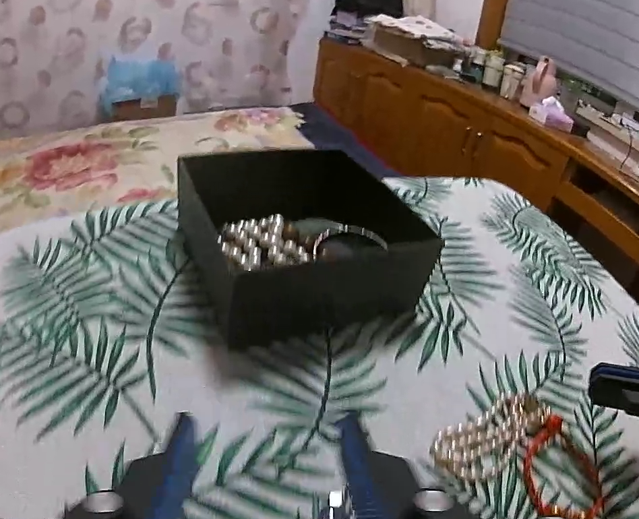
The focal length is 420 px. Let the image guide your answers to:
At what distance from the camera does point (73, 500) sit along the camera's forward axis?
0.420 ft

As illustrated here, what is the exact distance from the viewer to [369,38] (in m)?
1.83

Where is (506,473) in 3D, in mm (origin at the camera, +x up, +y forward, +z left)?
(-106, 180, -101)

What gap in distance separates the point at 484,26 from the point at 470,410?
205.0 cm

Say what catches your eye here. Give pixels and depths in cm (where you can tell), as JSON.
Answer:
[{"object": "red bead bracelet", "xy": [560, 481]}, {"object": "flowered bedspread", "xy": [68, 171], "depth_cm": 92.0}, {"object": "wooden cabinet", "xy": [506, 144], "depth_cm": 134.4}, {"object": "black open box", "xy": [324, 272], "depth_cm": 20.2}, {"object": "pearl strand", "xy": [486, 434]}]

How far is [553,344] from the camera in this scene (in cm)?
26.9

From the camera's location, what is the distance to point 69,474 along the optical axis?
5.38 inches

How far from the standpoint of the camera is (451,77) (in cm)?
161.1

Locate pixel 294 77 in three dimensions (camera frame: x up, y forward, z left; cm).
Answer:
(102.9, 217.5, 11.2)

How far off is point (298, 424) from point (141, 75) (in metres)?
1.97

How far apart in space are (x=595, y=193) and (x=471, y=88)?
2.207 ft

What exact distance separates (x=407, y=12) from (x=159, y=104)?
4.406 feet

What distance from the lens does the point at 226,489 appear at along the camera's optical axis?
15.1cm

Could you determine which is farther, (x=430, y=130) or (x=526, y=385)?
(x=430, y=130)

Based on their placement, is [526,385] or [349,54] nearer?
[526,385]

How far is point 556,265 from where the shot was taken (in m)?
0.37

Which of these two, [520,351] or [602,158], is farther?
[602,158]

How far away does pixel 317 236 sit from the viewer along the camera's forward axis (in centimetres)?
28.0
